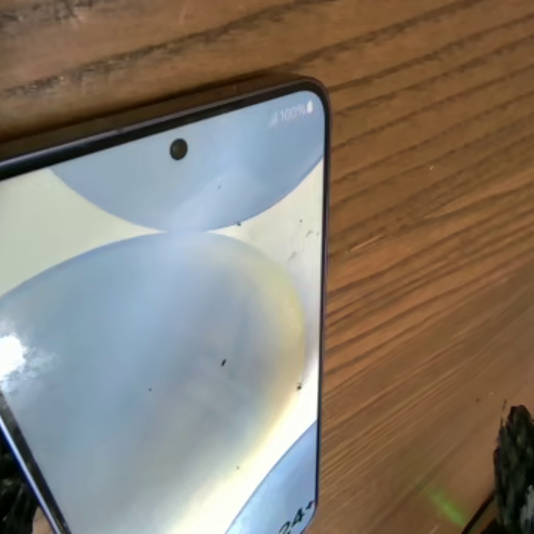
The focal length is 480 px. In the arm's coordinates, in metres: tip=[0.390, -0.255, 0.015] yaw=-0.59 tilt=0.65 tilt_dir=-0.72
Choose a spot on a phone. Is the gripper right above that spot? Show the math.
Phone: at (120, 258)
Spot straight below the gripper: (217, 379)
Gap right in the image ≈ -0.017 m
Gap up in the image ≈ 0.038 m
Image right, in the arm's axes = (cos(yaw), sin(yaw)) = (cos(-0.59), sin(-0.59)) = (0.831, -0.556)
Image up, in the arm's axes = (-sin(yaw), cos(yaw)) = (0.556, 0.831)
Move = gap right × image right + gap up × image up = -0.017 × (0.831, -0.556) + 0.038 × (0.556, 0.831) = (0.007, 0.041) m
New position = tip + move = (0.390, -0.255) + (0.007, 0.041) = (0.397, -0.214) m
Distance to move = √(0.007² + 0.041²) = 0.042 m
Lined up (within 0.02 m)? 0.042 ≥ 0.02, so no
